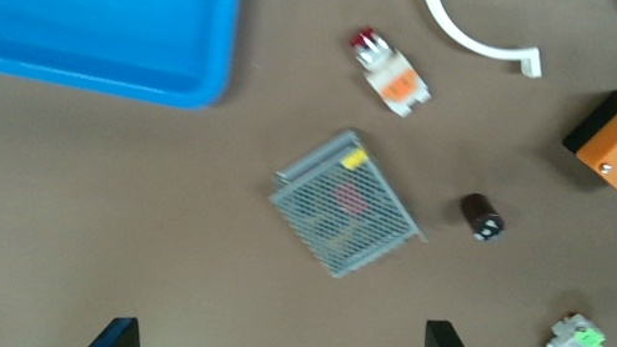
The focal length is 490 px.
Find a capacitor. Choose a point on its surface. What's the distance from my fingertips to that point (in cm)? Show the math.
Where the fingertips would meet: pixel (282, 346), depth ~ 16.4 cm
Capacitor: pixel (482, 216), depth ~ 45.4 cm
Forward = object depth - fingertip depth = 45.4 - 16.4 = 29.0 cm
Right of the fingertips ~ 17.0 cm
Down from the fingertips ~ -1.3 cm
Total distance = sqrt(forward**2 + right**2 + down**2) = sqrt(29.0**2 + 17.0**2 + (-1.3)**2) = 33.6 cm
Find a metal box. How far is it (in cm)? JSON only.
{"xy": [346, 204], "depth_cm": 45.9}
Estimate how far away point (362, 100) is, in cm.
46.0
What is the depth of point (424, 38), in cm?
43.7
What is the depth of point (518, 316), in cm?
55.4
